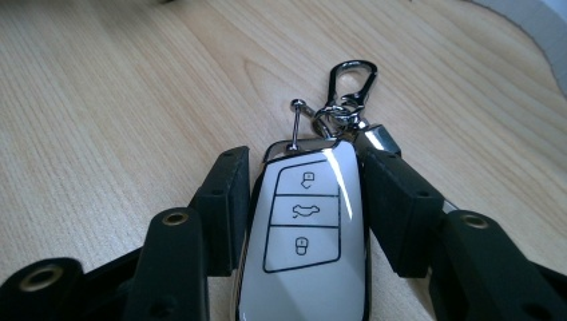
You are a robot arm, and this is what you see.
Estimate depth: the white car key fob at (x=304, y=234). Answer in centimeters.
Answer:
8.0
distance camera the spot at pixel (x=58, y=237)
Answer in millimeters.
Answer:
101
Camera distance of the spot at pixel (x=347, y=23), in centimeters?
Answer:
15.9
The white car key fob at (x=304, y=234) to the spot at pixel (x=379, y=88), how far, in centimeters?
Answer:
9.0
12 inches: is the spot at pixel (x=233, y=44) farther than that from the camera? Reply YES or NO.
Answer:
NO
